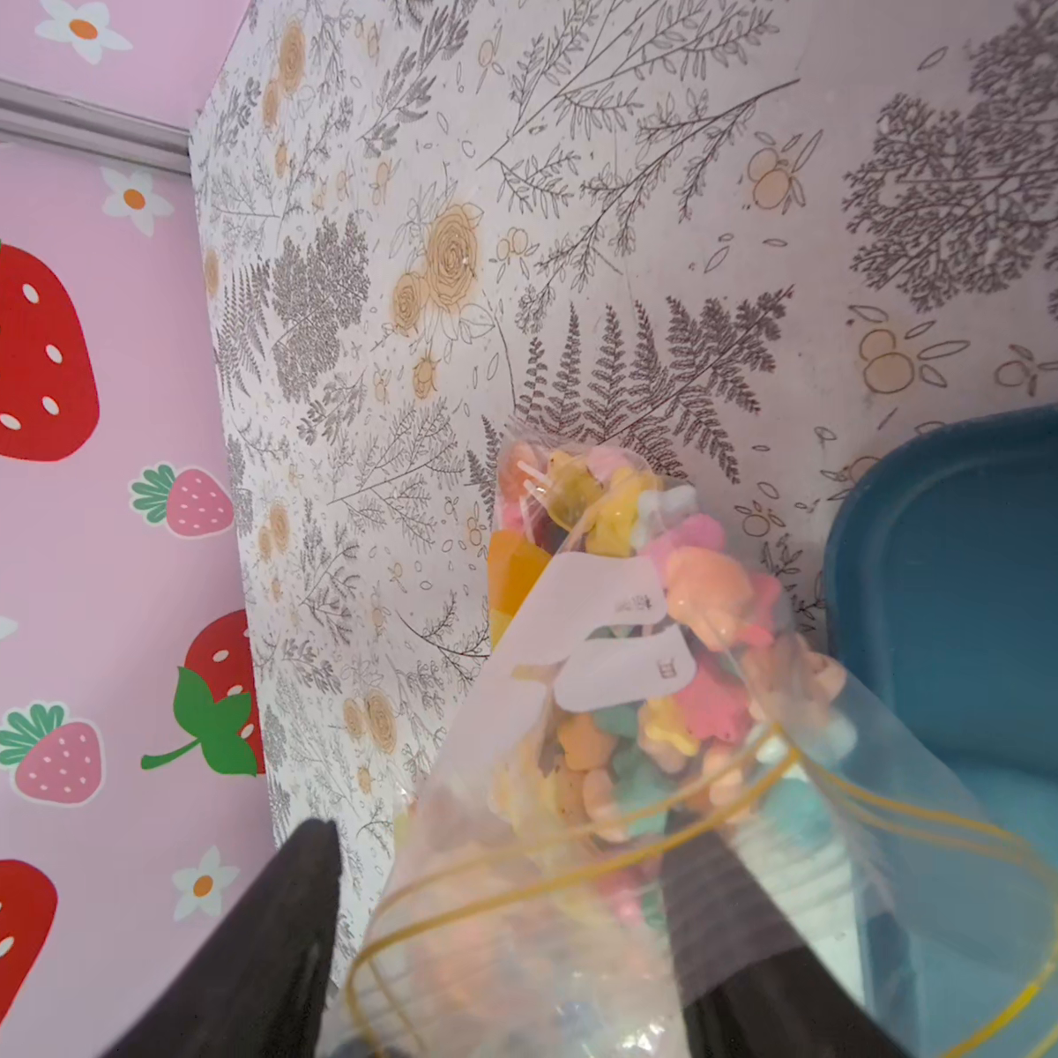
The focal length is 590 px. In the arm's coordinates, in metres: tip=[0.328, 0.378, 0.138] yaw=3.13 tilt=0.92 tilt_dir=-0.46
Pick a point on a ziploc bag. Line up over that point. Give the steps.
Ziploc bag: pixel (547, 979)
Where the gripper would land: (823, 674)
Error right in the image ≈ 0.023 m (measured parallel to the ground, though from here the point appears left of the landing spot)
Error up in the image ≈ 0.004 m
Image right, in the arm's axes = (cos(yaw), sin(yaw)) = (cos(3.13), sin(3.13)) = (-1.000, 0.012)
Image up, in the arm's axes = (-sin(yaw), cos(yaw)) = (-0.012, -1.000)
Move = error right × image right + error up × image up = 0.023 × (-1.000, 0.012) + 0.004 × (-0.012, -1.000) = (-0.023, -0.004) m
New position = tip + move = (0.328, 0.378) + (-0.023, -0.004) = (0.305, 0.374) m
Distance to move = √((-0.023)² + (-0.004)²) = 0.023 m
Lined up before moving (within 0.02 m)? 0.023 ≥ 0.02, so no
